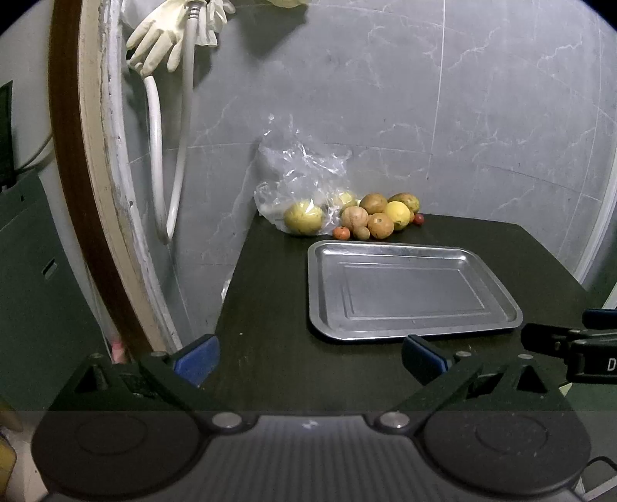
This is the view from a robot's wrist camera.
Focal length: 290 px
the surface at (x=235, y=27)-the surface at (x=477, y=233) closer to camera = The surface at (x=235, y=27).
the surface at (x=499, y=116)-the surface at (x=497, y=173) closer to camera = The surface at (x=499, y=116).
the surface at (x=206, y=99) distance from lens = 499 millimetres.
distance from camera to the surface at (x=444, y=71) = 483 millimetres.
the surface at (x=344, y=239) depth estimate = 509 millimetres.
